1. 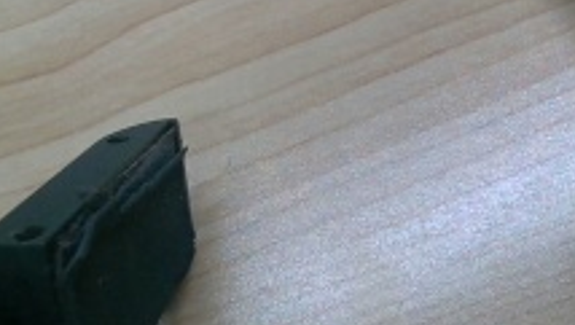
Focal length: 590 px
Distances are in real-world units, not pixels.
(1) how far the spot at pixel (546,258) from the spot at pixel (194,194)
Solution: ~2.6 in
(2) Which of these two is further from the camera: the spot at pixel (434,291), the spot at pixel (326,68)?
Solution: the spot at pixel (326,68)
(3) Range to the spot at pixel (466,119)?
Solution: ~4.3 in
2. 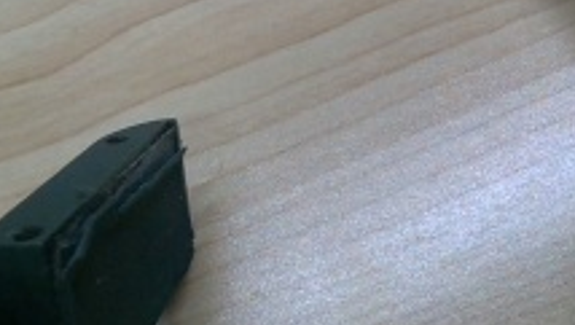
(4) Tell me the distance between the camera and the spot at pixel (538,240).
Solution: ~3.9 in
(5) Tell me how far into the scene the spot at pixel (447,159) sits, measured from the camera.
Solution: ~4.2 in
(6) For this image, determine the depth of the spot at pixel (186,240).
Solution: ~4.1 in
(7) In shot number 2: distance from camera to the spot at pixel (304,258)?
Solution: ~4.1 in
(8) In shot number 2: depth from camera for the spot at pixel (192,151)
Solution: ~4.6 in
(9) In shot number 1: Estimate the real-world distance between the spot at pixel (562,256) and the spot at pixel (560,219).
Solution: ~0.3 in
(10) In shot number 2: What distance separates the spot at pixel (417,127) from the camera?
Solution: ~4.4 in
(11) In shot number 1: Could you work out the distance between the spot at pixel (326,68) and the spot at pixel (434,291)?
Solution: ~1.9 in
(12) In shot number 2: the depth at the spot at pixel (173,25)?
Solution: ~5.0 in
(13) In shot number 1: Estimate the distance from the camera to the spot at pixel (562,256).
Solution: ~3.8 in
